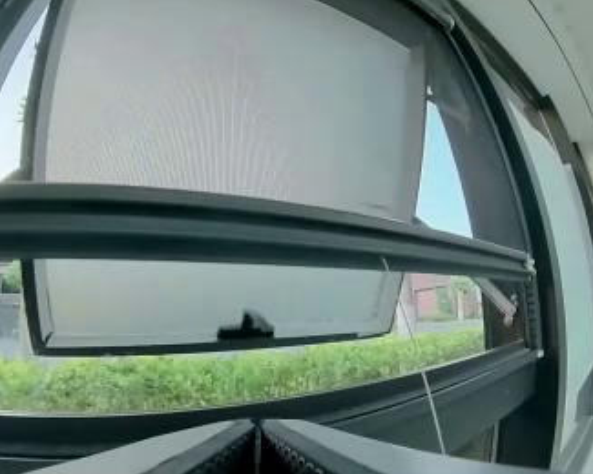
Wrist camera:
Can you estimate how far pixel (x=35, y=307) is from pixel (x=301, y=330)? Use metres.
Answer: 0.523
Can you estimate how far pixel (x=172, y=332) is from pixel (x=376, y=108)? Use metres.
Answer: 0.665
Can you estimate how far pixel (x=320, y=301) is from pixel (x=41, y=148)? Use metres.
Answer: 0.611
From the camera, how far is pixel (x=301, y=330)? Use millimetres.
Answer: 586
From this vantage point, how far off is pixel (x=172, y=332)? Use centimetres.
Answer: 45.7
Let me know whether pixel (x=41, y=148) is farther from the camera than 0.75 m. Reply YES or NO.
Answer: NO
